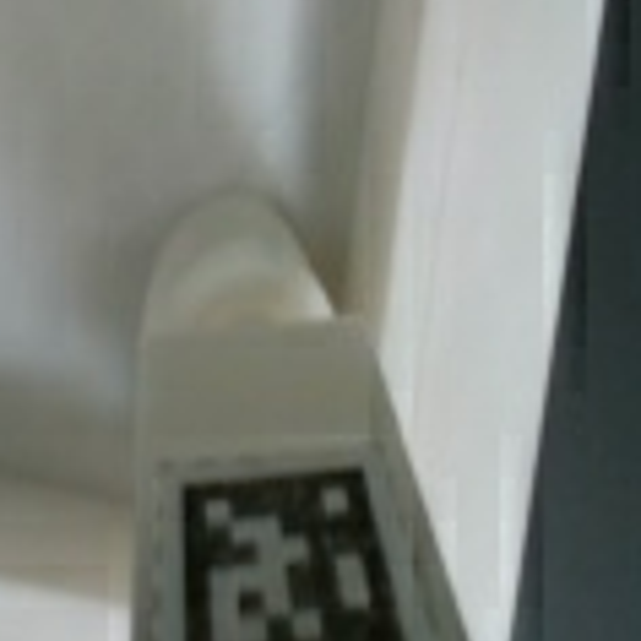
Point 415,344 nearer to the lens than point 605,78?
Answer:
Yes.
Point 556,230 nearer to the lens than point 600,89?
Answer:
Yes.
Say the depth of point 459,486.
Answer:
14.0 cm.
